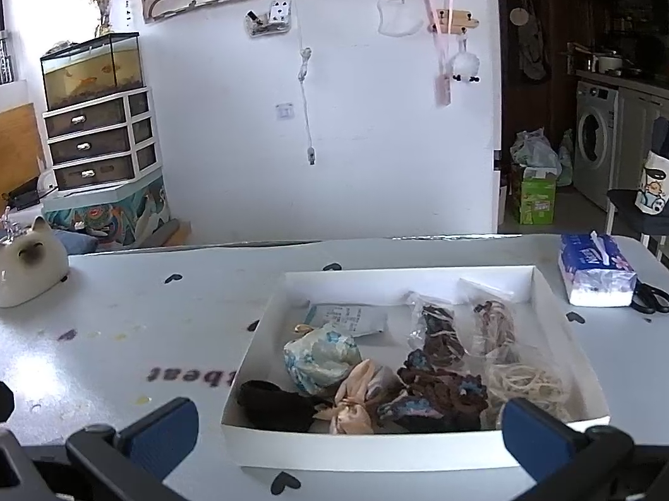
<question>A puck slides from the ceramic cat horizontally toward the left border of the image. Will it go over the image's central vertical line?
[A] no
[B] yes</question>
<answer>[A] no</answer>
<question>If you walked around to the far side and faced the camera, would the ceramic cat be on your right or left relative to the peach satin bow?
[A] left
[B] right</question>
<answer>[B] right</answer>
<question>Splitting the picture with one vertical line so the black scrunchie and the tissue pack land on different sides, which side gets the black scrunchie: right or left?
[A] right
[B] left</question>
<answer>[B] left</answer>
<question>Suppose the peach satin bow and the ceramic cat were shifted, keeping their distances from the camera, so it looked straight through both. Which would be in front, the peach satin bow or the ceramic cat?
[A] the peach satin bow
[B] the ceramic cat</question>
<answer>[A] the peach satin bow</answer>
<question>Which side edge of the image, left or right, would the tissue pack reach first if pushed sideways along the shortest route out?
[A] right
[B] left</question>
<answer>[A] right</answer>
